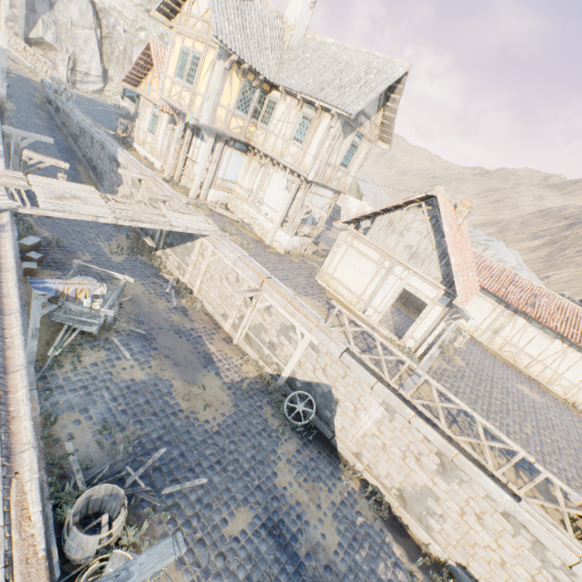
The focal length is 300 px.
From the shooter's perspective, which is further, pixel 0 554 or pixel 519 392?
pixel 519 392

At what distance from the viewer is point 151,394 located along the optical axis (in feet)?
31.0

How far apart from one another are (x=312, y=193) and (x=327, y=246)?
7107 millimetres

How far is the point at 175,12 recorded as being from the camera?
13.7 m

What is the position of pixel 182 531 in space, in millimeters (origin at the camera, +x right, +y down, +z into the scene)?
(-2524, 5592, 6898)

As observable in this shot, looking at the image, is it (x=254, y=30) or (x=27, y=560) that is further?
(x=254, y=30)

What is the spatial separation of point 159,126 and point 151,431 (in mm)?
18108

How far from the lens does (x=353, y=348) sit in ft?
33.8

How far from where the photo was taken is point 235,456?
29.4 ft

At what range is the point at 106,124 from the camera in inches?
895

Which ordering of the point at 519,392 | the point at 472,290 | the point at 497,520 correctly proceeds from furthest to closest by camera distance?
the point at 519,392
the point at 472,290
the point at 497,520

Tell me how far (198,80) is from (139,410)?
13792mm

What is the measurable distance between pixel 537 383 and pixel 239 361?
1718cm

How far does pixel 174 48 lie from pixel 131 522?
18356 mm

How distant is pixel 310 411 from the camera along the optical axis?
1139 centimetres

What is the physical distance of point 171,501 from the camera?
729 cm

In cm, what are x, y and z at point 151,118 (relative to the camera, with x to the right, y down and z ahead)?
(-890, -1104, 1913)

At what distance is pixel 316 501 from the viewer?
29.2 ft

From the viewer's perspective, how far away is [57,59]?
39.1 metres

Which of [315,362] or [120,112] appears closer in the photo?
[315,362]

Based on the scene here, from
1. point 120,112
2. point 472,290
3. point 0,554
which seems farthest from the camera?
point 120,112

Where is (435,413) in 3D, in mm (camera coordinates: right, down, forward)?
(4720, 3996, 9622)

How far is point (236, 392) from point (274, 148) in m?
11.8
